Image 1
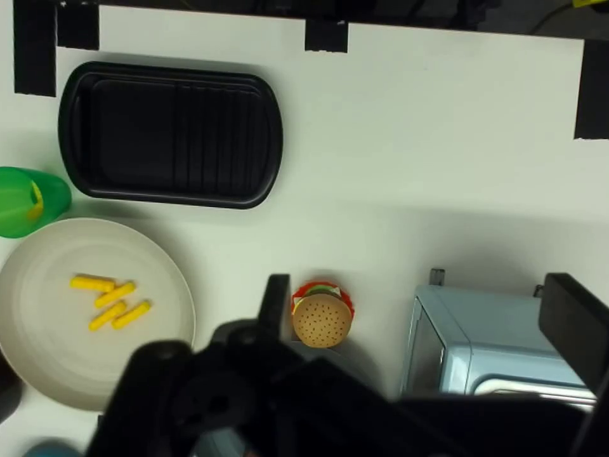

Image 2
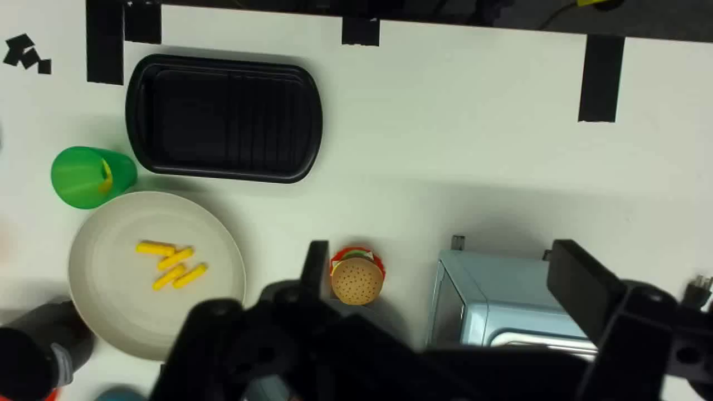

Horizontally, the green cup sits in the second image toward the left.
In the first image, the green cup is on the left.
